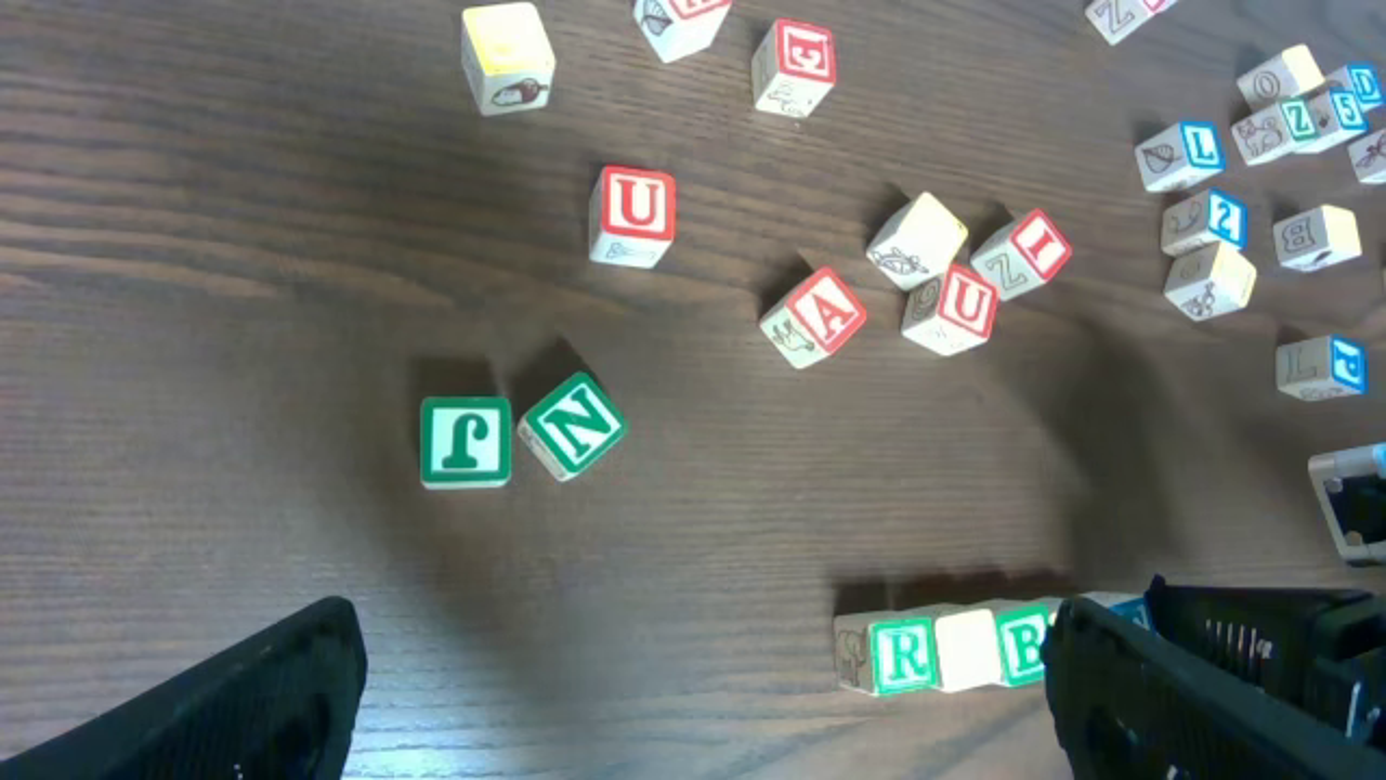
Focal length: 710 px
* **the green block at x=464, y=423 camera distance:** 24.9 centimetres
* **gripper opening for the red-lettered cube at x=633, y=213:** 3.4 centimetres
* **the green block at x=464, y=423 grasp width:** 3.0 centimetres
* **measured distance the green block at x=464, y=423 to the red-lettered cube at x=633, y=213:** 10.7 centimetres
* **the red-lettered cube at x=633, y=213 observed depth:** 28.6 centimetres
